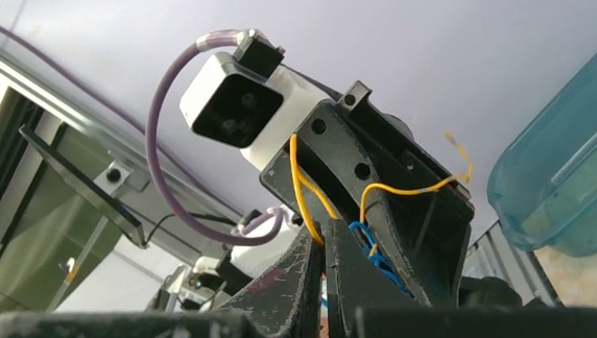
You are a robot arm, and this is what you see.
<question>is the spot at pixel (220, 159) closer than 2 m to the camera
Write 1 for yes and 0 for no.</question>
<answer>1</answer>
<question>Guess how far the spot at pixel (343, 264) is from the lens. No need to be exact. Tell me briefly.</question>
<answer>Approximately 0.10 m.</answer>
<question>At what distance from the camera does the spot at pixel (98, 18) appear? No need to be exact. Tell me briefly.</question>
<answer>Roughly 0.73 m from the viewpoint.</answer>
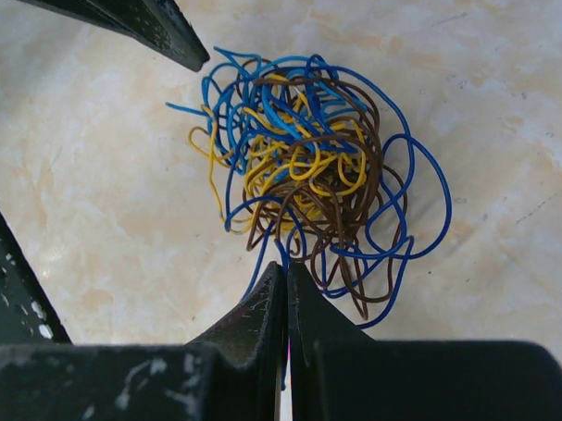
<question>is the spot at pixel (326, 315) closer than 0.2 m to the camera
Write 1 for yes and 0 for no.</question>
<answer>1</answer>
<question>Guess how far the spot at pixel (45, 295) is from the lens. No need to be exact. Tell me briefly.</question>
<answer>Approximately 0.27 m.</answer>
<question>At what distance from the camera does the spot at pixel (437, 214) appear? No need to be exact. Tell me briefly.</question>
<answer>Roughly 0.19 m from the viewpoint.</answer>
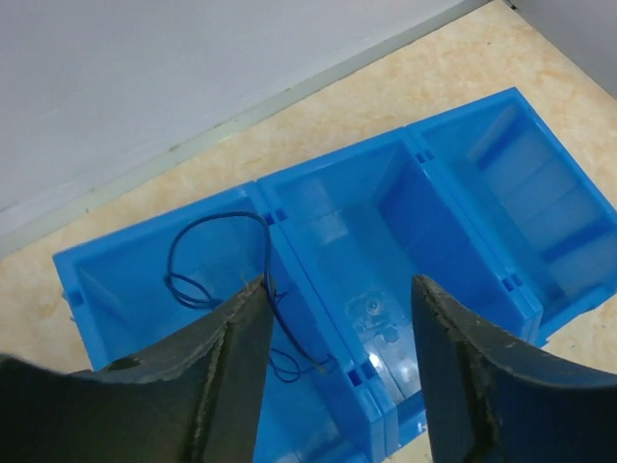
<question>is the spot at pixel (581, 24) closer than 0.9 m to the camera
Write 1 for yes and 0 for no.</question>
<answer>1</answer>
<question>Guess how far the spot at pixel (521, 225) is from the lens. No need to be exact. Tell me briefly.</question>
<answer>Approximately 0.48 m.</answer>
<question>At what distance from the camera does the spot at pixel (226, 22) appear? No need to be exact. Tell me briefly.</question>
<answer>Roughly 0.40 m from the viewpoint.</answer>
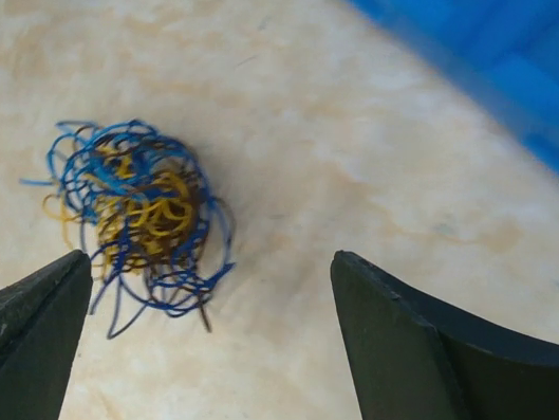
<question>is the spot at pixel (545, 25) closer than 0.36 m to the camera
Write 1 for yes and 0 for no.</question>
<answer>1</answer>
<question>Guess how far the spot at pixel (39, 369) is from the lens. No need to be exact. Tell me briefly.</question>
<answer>Approximately 0.10 m.</answer>
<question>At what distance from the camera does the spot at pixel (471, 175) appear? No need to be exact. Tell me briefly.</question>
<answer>Roughly 0.24 m from the viewpoint.</answer>
